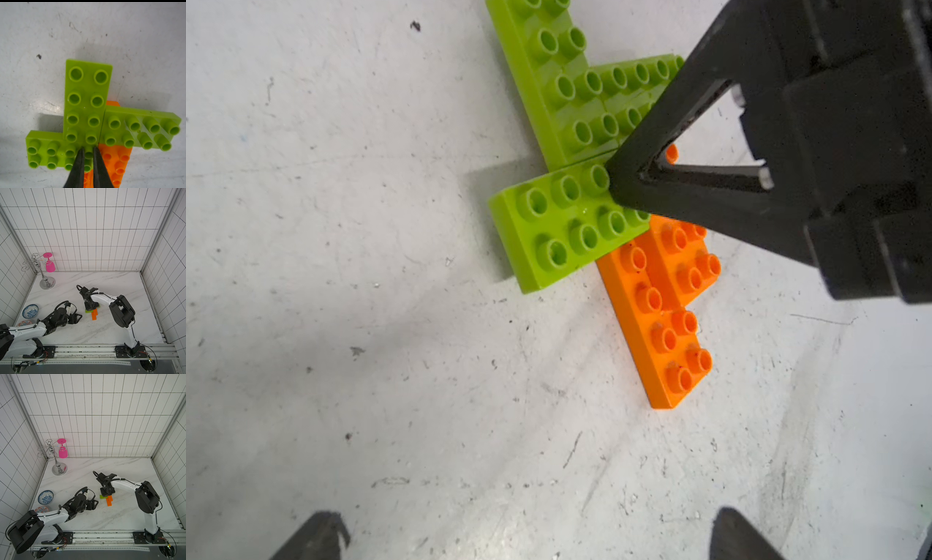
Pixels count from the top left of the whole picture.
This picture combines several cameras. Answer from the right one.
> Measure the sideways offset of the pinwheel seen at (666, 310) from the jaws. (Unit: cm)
right by 6.5
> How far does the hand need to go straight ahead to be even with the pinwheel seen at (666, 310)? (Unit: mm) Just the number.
102
